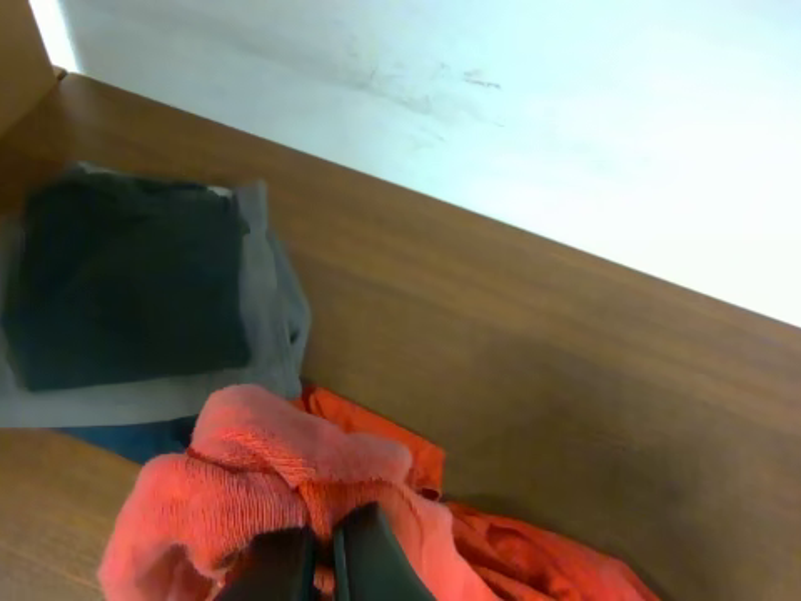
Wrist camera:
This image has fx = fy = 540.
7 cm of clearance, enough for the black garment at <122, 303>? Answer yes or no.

no

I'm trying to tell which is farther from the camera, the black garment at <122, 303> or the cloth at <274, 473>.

the black garment

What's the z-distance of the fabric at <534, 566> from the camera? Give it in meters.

~0.429 m

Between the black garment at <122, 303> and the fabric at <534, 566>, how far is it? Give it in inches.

~15.5 in

